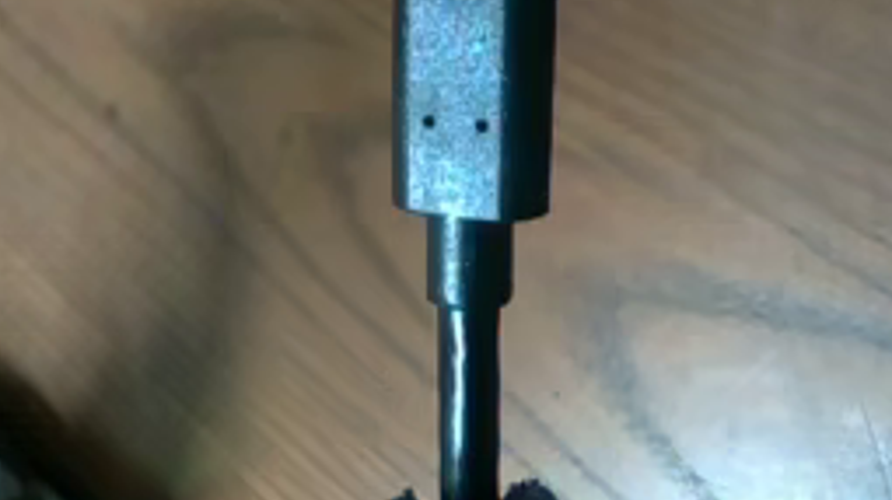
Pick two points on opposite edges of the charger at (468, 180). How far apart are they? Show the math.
Real span: about 1.2 cm
Endpoints: (398, 179), (548, 183)
Span in pixels = sqrt((548 - 398)^2 + (183 - 179)^2) = 150 px
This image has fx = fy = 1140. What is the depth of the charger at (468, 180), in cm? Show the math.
Distance from the camera = focal length * real span / span in pixels = 1140 * 1.2 / 150 = 9.1 cm
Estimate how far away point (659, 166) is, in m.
0.316
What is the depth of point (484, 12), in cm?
8.9
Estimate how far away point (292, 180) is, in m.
0.394
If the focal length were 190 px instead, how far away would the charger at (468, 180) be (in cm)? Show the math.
Distance from the camera = focal length * real span / span in pixels = 190 * 1.2 / 150 = 1.5 cm
